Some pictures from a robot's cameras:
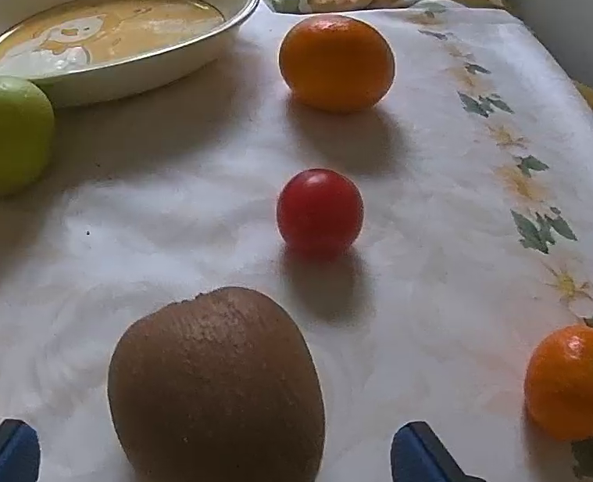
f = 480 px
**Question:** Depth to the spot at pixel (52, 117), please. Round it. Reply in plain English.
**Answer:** Roughly 7 inches from the viewpoint.

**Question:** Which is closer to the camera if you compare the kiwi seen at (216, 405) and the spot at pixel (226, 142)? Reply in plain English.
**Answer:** Going with the kiwi seen at (216, 405).

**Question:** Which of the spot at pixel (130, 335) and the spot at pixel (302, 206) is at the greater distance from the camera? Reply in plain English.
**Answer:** Farther: the spot at pixel (302, 206)

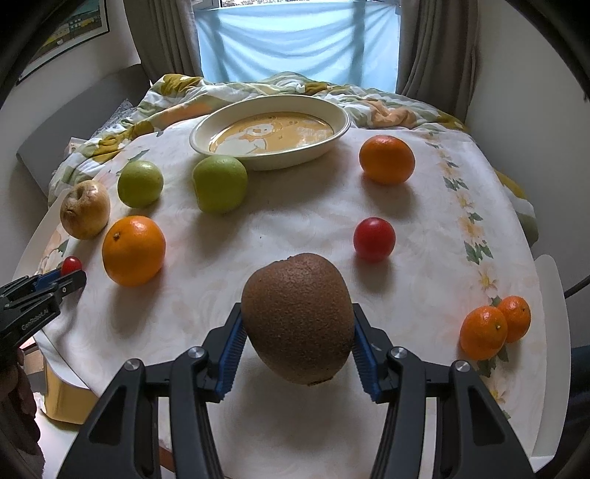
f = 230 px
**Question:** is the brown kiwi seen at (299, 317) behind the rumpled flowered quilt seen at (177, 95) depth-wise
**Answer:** no

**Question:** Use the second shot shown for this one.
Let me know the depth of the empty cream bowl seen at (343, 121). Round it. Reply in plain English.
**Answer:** The empty cream bowl seen at (343, 121) sits about 9 inches away.

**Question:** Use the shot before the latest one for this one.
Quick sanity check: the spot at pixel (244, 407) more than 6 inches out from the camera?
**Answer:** no

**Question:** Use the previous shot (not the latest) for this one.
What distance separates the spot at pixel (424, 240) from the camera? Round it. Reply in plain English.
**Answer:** Depth: 7 inches.

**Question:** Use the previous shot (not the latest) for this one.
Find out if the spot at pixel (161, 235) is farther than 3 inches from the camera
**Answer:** yes

